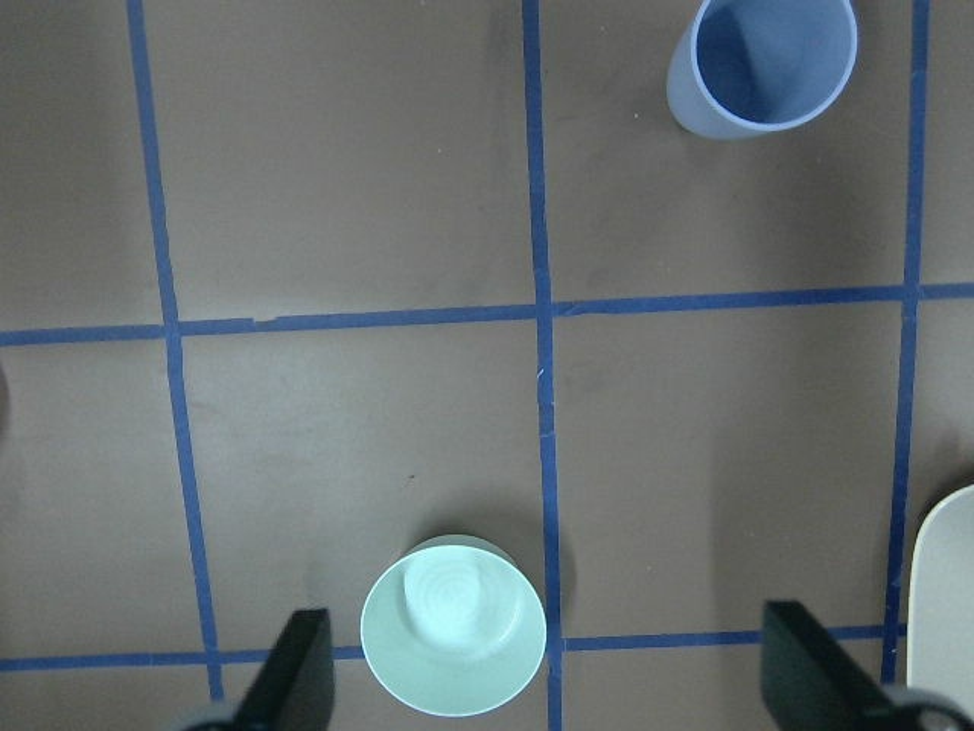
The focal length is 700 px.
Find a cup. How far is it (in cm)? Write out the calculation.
Location: (454, 628)
Endpoints: (400, 561), (507, 701)
Apparent span = sqrt((507 - 400)^2 + (701 - 561)^2) = 176 px
True span: about 11.4 cm
Distance = focal length * true span / apparent span = 700 * 11.4 / 176 = 45.3 cm
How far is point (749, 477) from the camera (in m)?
0.47
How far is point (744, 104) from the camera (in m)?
0.43
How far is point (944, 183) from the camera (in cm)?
44.1
